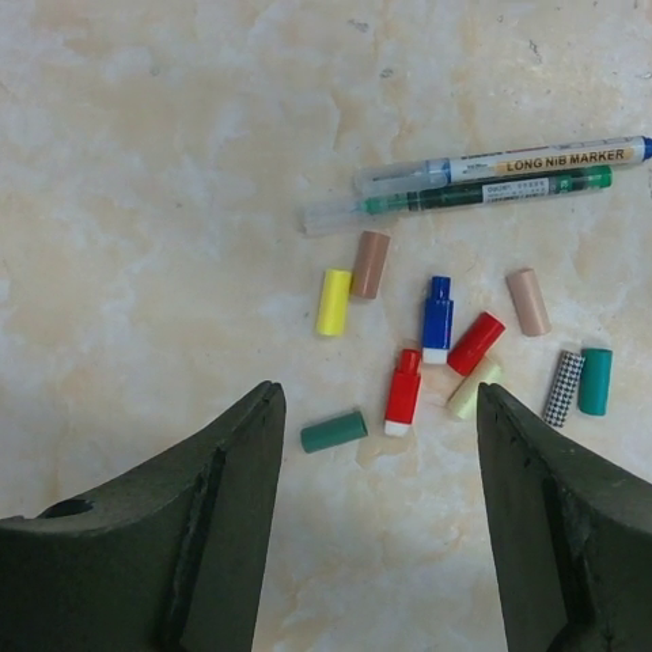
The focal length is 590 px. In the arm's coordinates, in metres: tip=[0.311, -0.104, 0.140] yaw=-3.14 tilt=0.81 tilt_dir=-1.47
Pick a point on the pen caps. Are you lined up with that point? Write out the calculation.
Pen caps: pixel (438, 340)
Spot straight below the gripper: (407, 350)
Offset right in the picture: about 0.014 m
Offset up in the picture: about 0.005 m
Picture right, in the arm's axes = (cos(yaw), sin(yaw)) = (cos(-3.14), sin(-3.14)) = (-1.000, -0.002)
Picture up, in the arm's axes = (-sin(yaw), cos(yaw)) = (0.002, -1.000)
Move = offset right * picture right + offset up * picture up = 0.014 * (-1.000, -0.002) + 0.005 * (0.002, -1.000) = (-0.014, -0.005) m
Goal = tip + move = (0.311, -0.104) + (-0.014, -0.005) = (0.297, -0.109) m
Distance to move = sqrt((-0.014)^2 + (-0.005)^2) = 0.015 m
Lined up (within 0.02 m)? 0.015 < 0.02, so yes
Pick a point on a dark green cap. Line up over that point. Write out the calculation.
Dark green cap: pixel (333, 431)
Spot straight below the gripper: (407, 350)
Offset right in the picture: about -0.034 m
Offset up in the picture: about -0.039 m
Picture right, in the arm's axes = (cos(yaw), sin(yaw)) = (cos(-3.14), sin(-3.14)) = (-1.000, -0.002)
Picture up, in the arm's axes = (-sin(yaw), cos(yaw)) = (0.002, -1.000)
Move = offset right * picture right + offset up * picture up = -0.034 * (-1.000, -0.002) + (-0.039) * (0.002, -1.000) = (0.034, 0.039) m
Goal = tip + move = (0.311, -0.104) + (0.034, 0.039) = (0.345, -0.065) m
Distance to move = sqrt(0.034^2 + 0.039^2) = 0.052 m
Lined up before the move (within 0.02 m)? 0.052 >= 0.02, so no
